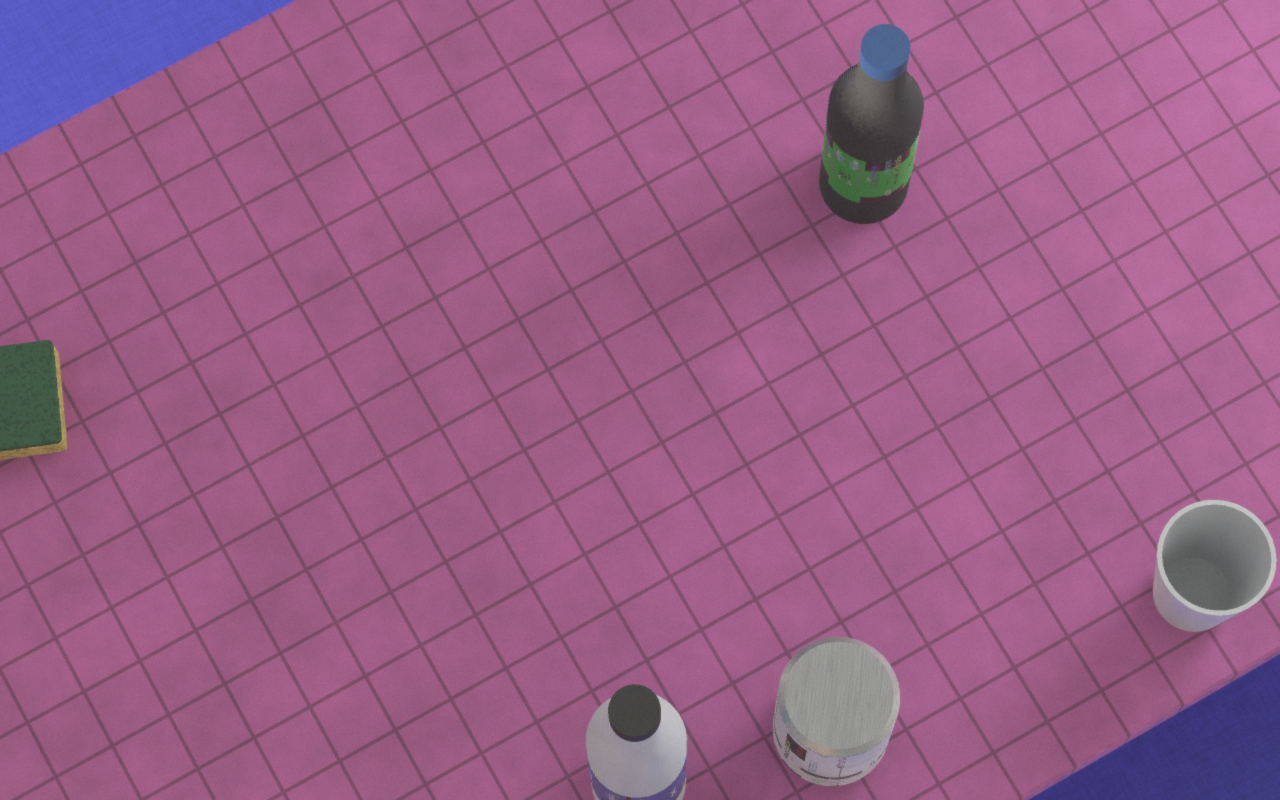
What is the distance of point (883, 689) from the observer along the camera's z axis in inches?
76.96

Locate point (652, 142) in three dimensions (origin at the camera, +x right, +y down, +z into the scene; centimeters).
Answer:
(0.8, -17.3, 217.5)

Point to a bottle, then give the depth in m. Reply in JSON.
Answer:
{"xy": [872, 130], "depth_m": 2.011}

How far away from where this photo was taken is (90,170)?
217.3cm

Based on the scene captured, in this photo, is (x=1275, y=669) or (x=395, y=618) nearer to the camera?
(x=395, y=618)

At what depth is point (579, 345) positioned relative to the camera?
213.4cm

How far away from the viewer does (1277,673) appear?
277.7cm

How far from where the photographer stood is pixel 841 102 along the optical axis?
201.5cm

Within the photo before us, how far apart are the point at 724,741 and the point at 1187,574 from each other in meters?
0.317

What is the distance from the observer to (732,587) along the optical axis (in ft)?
6.846

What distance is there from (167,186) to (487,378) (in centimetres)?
25.5

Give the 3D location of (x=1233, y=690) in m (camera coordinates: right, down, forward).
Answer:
(0.508, 0.249, 2.773)

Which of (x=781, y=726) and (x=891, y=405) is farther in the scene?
(x=891, y=405)

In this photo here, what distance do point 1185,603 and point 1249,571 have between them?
0.073m

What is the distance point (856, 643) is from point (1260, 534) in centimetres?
26.3

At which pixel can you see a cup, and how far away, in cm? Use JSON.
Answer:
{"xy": [1211, 564], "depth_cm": 208.4}

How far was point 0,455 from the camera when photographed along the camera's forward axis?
2.105 m

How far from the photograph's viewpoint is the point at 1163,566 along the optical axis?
2.066m
